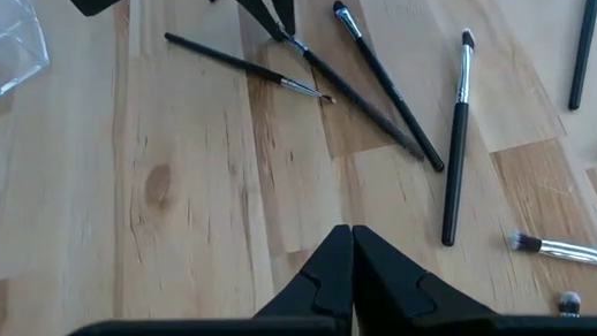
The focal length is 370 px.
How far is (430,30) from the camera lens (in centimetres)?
24.0

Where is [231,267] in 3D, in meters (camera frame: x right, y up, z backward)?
(-0.037, -0.056, -0.208)

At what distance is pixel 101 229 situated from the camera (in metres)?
0.235

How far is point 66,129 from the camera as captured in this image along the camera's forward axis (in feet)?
0.892

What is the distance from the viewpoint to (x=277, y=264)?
204 millimetres

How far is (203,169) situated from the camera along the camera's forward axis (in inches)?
9.29

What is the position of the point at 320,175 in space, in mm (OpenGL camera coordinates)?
(14, -4, -218)

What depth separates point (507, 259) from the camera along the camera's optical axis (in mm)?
179

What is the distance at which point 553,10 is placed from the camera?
0.741 ft

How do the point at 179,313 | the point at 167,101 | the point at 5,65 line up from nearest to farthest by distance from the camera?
the point at 179,313 < the point at 167,101 < the point at 5,65

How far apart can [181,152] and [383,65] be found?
0.465 ft

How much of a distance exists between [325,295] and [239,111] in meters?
0.198

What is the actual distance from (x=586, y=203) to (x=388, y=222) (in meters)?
0.101

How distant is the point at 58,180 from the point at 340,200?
0.626 ft

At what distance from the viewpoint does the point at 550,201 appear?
18.5 cm

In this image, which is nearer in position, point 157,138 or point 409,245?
point 409,245

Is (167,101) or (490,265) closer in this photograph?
(490,265)

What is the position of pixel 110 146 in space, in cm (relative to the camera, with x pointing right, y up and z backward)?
(-12.7, 1.4, -25.8)

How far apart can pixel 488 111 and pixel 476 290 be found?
103 mm

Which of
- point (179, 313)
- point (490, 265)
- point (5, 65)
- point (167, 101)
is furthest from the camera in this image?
point (5, 65)

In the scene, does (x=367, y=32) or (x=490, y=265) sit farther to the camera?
(x=367, y=32)

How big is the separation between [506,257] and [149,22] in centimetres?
29.6

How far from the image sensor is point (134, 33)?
295 millimetres
